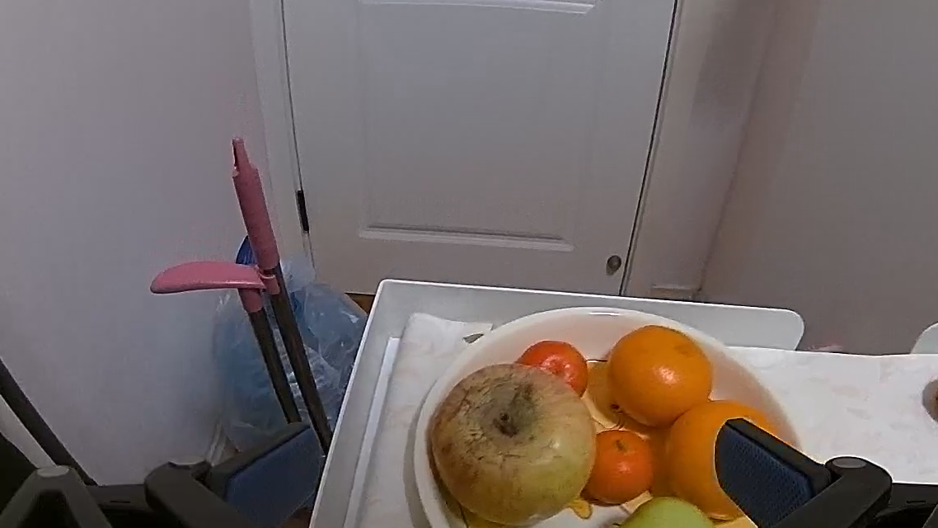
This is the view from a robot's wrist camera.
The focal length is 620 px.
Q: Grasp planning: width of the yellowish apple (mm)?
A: 72 millimeters
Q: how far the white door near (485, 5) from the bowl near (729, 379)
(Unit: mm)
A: 942 millimeters
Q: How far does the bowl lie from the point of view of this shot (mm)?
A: 335 millimeters
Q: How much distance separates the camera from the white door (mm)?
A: 1059 millimeters
